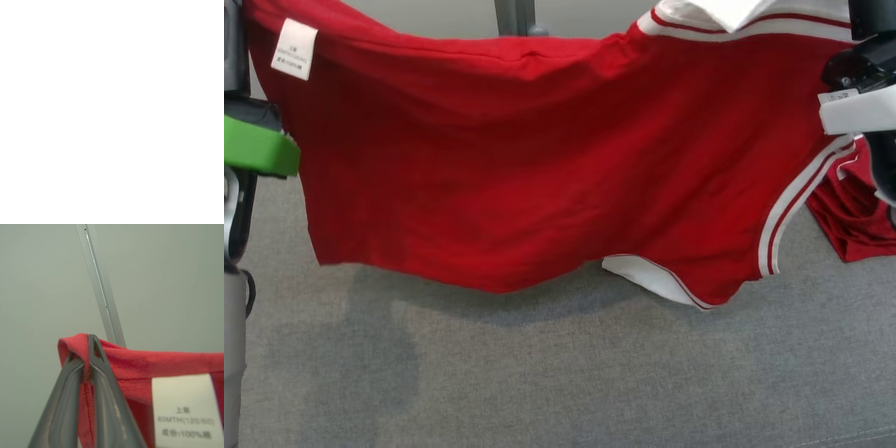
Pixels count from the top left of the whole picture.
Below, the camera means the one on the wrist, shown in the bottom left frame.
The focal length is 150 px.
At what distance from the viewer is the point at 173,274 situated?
0.678 m

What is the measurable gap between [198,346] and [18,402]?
806 mm

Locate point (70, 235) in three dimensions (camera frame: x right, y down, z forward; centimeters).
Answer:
(-14.9, -37.3, 52.1)

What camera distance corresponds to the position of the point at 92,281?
56.8cm

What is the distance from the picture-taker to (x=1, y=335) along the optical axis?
482 millimetres

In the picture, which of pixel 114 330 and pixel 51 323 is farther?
pixel 114 330

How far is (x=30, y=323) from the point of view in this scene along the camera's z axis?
1.681 feet

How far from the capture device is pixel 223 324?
0.794 metres

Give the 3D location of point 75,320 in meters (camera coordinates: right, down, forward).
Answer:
(-0.136, -0.060, 0.568)

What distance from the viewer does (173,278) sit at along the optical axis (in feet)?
2.230

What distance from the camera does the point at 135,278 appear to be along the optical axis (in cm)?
62.4

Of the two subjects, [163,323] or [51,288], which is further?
[163,323]

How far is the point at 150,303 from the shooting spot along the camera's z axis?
664mm

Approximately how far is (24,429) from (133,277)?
742 mm

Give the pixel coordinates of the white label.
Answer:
(188,411)

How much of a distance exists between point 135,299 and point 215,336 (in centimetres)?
43.4

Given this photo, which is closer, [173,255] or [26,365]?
[26,365]

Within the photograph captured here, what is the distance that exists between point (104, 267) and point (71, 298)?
0.174 meters
